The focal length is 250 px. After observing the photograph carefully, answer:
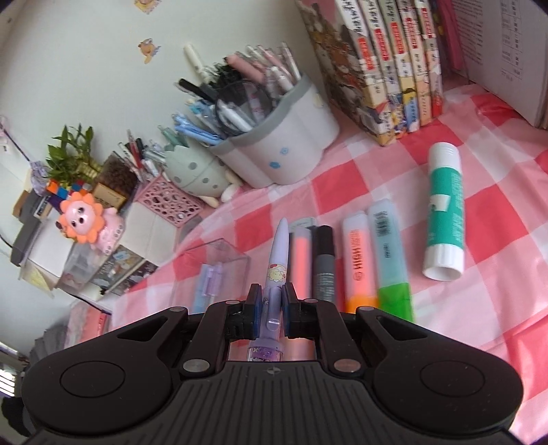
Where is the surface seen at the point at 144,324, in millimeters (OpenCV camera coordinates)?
(-42, 31, 73)

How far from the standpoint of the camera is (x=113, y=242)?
313 millimetres

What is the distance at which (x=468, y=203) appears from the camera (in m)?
0.158

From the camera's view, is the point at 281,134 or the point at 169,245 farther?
the point at 169,245

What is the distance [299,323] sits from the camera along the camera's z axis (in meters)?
0.096

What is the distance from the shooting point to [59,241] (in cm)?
31.9

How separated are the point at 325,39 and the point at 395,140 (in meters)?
0.135

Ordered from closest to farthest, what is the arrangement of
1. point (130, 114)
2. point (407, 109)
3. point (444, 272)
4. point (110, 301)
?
1. point (444, 272)
2. point (407, 109)
3. point (130, 114)
4. point (110, 301)

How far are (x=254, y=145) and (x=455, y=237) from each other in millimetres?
199

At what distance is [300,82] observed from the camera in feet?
0.767

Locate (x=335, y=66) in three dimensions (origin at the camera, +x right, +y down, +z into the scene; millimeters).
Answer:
(70, -185, 239)

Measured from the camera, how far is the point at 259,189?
1.066 feet

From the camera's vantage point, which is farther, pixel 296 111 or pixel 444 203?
pixel 296 111

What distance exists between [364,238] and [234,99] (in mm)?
189

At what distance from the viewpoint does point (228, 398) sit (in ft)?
0.144

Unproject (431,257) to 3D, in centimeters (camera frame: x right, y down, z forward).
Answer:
(10.1, 1.7, 14.0)

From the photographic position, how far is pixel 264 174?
302 mm

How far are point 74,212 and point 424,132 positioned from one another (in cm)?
43.9

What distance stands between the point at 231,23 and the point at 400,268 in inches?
13.41

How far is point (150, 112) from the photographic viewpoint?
0.325 m

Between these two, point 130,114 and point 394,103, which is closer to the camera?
point 394,103

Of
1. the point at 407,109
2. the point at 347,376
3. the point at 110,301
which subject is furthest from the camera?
the point at 110,301

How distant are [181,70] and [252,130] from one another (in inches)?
6.92
